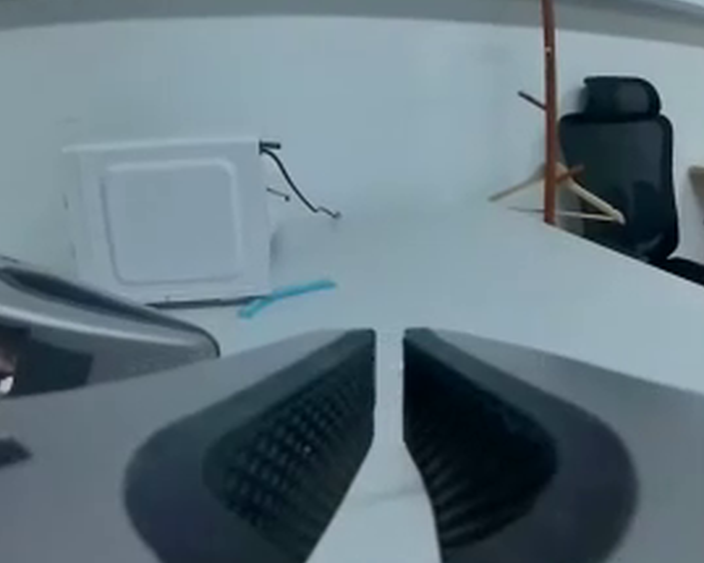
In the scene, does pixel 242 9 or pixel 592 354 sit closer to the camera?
pixel 592 354

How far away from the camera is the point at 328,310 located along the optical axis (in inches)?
23.97

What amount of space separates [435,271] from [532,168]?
0.825 meters

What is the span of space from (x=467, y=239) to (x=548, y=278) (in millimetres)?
235

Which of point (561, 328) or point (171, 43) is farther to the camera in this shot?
point (171, 43)

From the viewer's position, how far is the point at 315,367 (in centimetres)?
9.8

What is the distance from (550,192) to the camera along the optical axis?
1022 mm

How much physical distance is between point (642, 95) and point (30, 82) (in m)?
2.040

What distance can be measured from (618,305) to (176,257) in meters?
0.648

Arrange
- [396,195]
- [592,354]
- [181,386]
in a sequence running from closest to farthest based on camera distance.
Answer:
[181,386], [592,354], [396,195]

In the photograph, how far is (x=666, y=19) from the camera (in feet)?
3.818

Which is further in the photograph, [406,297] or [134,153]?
[406,297]

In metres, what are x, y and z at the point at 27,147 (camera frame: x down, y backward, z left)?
(-0.301, -0.923, 0.938)

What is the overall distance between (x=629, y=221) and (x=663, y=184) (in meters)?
0.206

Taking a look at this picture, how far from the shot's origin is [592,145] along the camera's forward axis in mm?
1228

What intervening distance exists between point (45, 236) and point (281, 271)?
830 millimetres

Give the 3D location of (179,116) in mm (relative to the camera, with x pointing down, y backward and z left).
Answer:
(-423, -977, 487)

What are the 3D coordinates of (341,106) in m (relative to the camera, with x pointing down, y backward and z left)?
(-0.495, -1.055, 0.035)

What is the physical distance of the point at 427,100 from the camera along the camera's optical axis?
109.9 cm

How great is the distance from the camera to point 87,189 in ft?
1.650

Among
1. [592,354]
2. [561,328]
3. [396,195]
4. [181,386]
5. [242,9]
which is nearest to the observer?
[181,386]

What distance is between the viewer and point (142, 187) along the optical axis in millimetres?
513

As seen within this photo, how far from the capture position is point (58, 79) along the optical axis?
865mm
